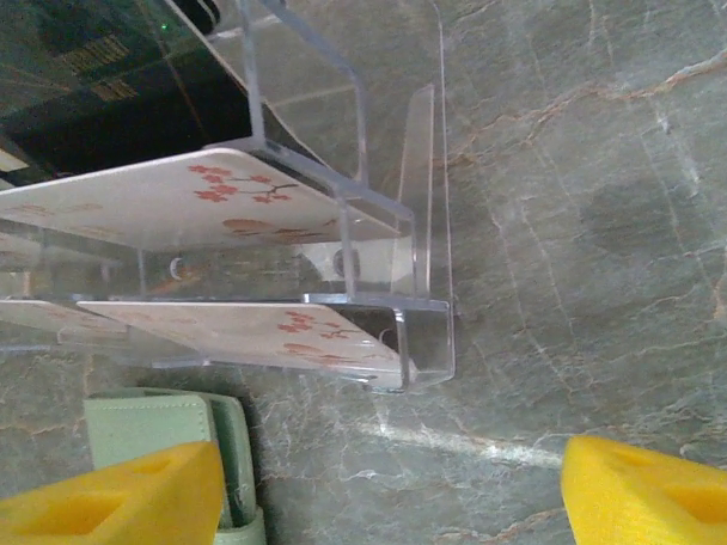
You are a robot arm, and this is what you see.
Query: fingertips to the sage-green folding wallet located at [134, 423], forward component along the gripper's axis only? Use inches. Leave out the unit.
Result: 2.6
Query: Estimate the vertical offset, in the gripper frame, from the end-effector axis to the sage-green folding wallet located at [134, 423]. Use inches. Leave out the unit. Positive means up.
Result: -2.0
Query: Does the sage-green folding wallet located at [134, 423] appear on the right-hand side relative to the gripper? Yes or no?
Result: No.
